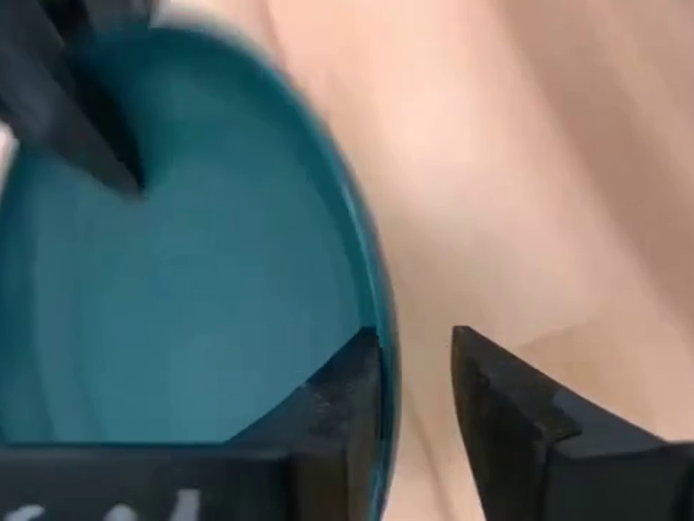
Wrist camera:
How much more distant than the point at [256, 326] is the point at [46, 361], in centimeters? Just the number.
5.2
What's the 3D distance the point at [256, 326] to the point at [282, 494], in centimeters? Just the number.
11.4
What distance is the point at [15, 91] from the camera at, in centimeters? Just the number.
15.9
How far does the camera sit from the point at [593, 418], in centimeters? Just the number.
6.2
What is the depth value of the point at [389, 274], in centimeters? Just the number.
22.3
